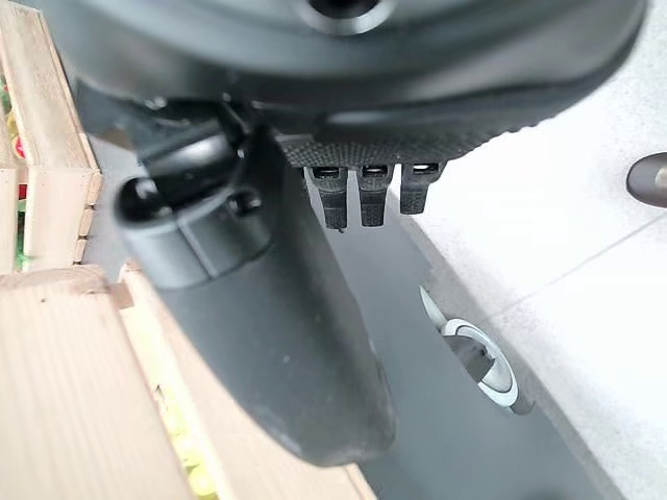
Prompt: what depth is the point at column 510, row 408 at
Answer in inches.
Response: 16.5 inches

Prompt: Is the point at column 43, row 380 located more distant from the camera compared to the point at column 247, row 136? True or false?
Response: True

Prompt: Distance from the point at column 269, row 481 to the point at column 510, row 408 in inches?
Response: 15.1 inches

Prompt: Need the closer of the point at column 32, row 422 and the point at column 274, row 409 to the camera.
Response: The point at column 274, row 409

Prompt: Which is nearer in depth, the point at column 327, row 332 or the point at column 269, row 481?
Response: The point at column 327, row 332

